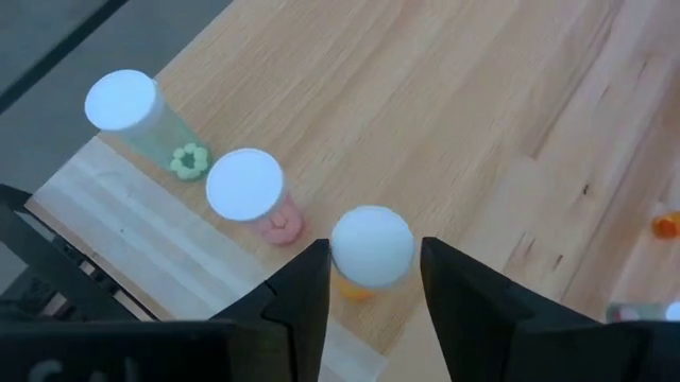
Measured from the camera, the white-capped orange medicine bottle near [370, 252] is 10 cm away.
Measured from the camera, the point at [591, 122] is 35 cm away.
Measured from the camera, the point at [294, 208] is 16 cm away.
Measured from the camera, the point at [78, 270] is 16 cm away.
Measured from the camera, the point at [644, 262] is 30 cm away.
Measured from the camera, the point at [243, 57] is 20 cm away.
